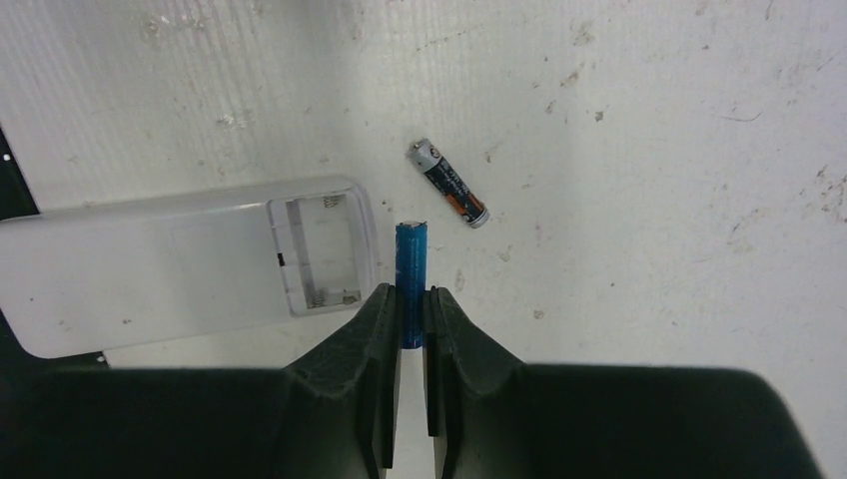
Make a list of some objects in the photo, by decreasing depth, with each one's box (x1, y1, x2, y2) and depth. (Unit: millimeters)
black and orange battery: [408, 139, 489, 229]; 166 mm
white plastic device: [0, 177, 378, 358]; 155 mm

